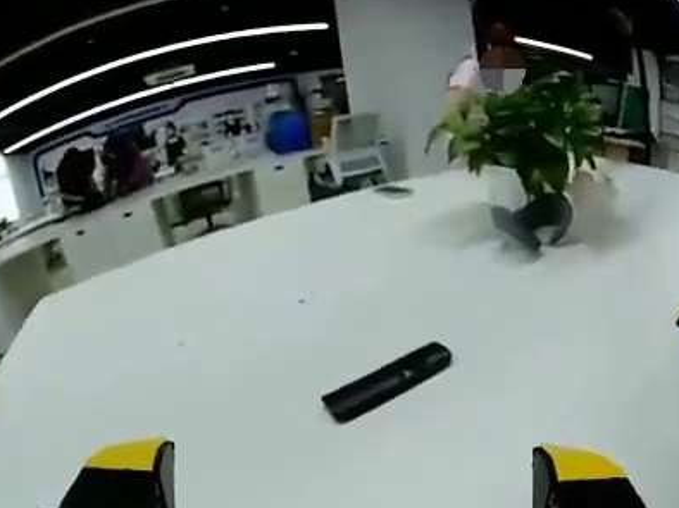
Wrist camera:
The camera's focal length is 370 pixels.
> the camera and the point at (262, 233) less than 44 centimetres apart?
No
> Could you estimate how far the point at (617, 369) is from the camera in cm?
30.0 centimetres
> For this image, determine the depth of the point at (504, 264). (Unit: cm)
57.4 centimetres
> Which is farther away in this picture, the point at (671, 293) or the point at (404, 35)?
The point at (404, 35)
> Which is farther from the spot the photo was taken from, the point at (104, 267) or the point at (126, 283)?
The point at (104, 267)
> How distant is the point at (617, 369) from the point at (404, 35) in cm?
289.4 centimetres
